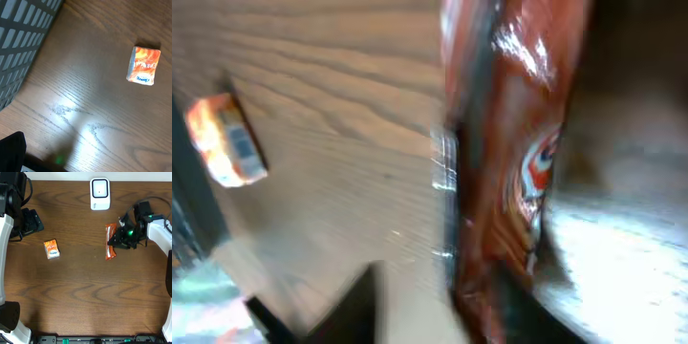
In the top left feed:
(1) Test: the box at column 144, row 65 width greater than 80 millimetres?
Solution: No.
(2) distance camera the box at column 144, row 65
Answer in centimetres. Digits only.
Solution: 31.8
